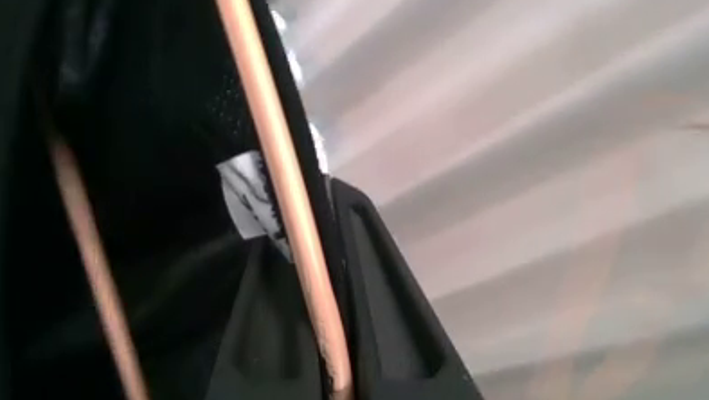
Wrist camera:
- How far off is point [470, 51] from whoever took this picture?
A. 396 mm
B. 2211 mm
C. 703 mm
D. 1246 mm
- D
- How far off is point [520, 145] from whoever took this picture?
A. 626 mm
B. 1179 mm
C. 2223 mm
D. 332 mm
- B
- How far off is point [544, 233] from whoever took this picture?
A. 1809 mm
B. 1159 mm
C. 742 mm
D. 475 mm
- B
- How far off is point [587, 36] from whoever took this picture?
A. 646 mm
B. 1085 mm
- B
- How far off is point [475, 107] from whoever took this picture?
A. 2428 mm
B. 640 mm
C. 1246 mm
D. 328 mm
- C
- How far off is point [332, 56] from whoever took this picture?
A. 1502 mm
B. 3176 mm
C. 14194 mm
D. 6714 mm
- A
